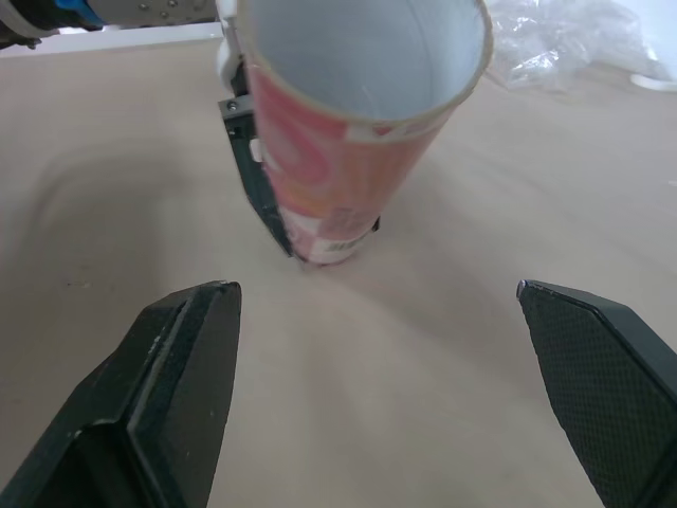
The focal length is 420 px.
Query: From this vantage point, how far off is the spot at pixel [163, 236], in m?
Result: 0.238 m.
Query: How far from the camera would you say the spot at pixel [341, 310] is, in m?
Result: 0.199 m.
Query: Camera-wise, the spot at pixel [280, 229] or the spot at pixel [287, 178], which is closer?
Result: The spot at pixel [287, 178].
